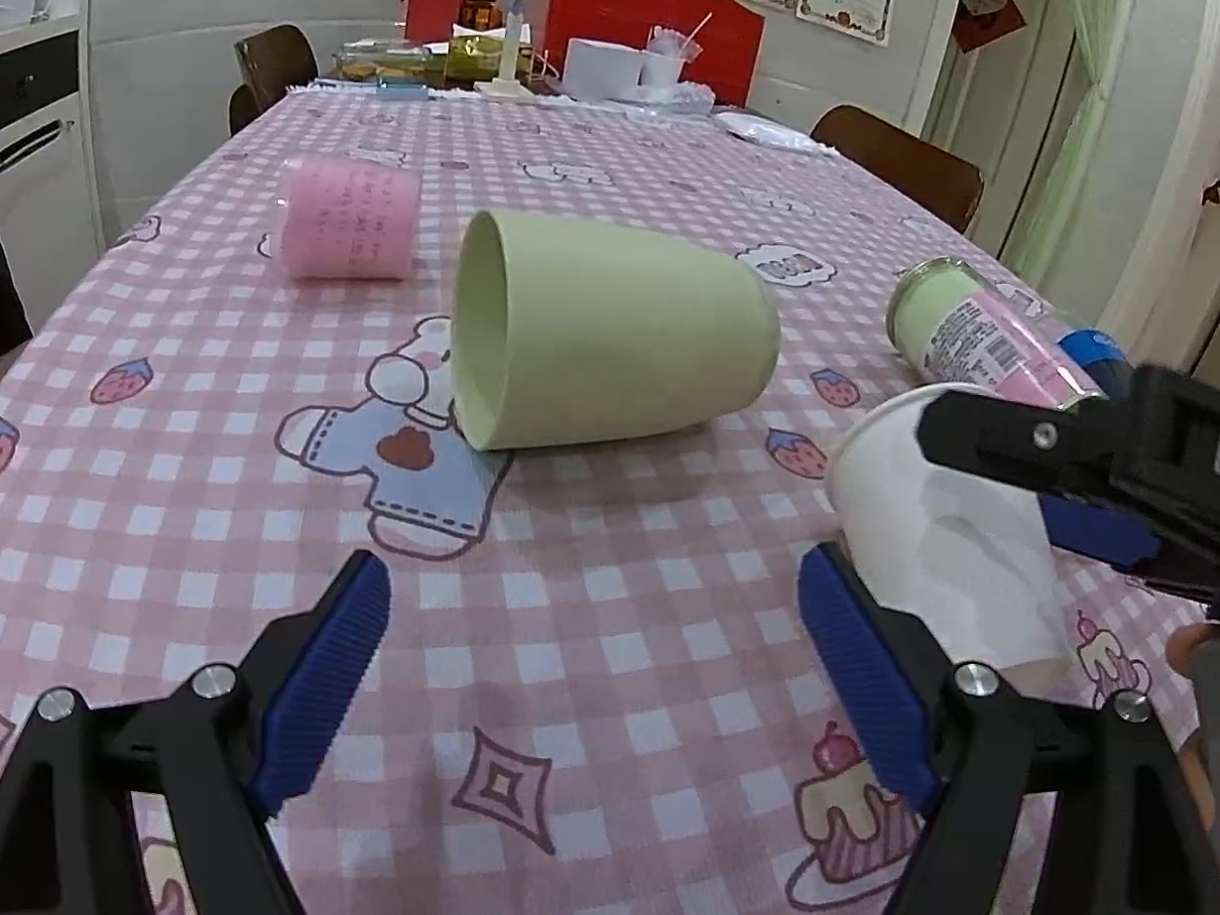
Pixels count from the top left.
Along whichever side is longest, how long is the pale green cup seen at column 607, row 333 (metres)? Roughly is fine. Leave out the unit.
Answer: 0.12
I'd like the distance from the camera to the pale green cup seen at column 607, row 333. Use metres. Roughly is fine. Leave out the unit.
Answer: 0.17
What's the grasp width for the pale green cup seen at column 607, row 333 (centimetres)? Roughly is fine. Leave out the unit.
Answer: 7
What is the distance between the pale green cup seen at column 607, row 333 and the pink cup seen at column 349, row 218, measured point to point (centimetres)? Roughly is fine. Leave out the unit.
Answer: 15
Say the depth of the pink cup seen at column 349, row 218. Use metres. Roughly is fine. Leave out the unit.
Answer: 0.25
